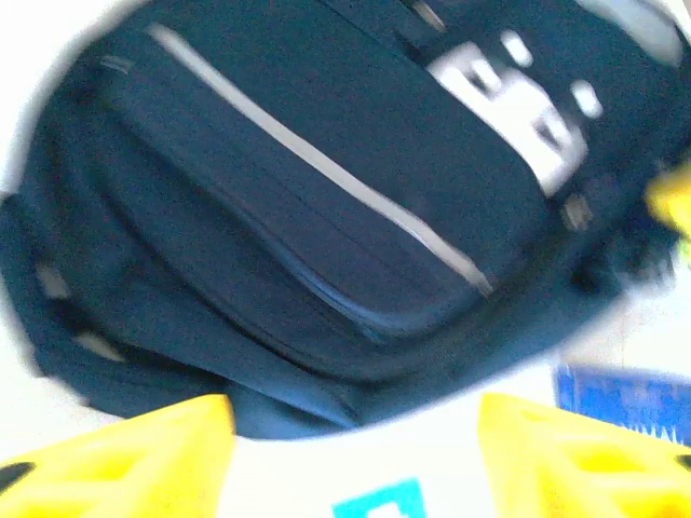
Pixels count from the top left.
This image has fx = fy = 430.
> Between the point at (221, 290) and the student bag @ (324, 216), what's the distance? Round it.
Roughly 0.07m
> Can you measure the point at (173, 295) to the point at (512, 133)? Round it.
Roughly 0.23m
> How far back from the lens is the student bag @ (324, 216)? Round it.
Roughly 0.24m
> Now determine: the point at (512, 133) or the point at (305, 192), which is farther from the camera?
The point at (512, 133)
> Quick one: depth of the point at (51, 337)? Round it.
Roughly 0.20m
> Kindly provide the distance between the point at (305, 192) and the point at (261, 54). Round it.
Roughly 0.09m
> Estimate the distance from the camera to the point at (221, 290). Round it.
Roughly 0.22m
> The point at (273, 73) — depth? Round it.
Roughly 0.25m
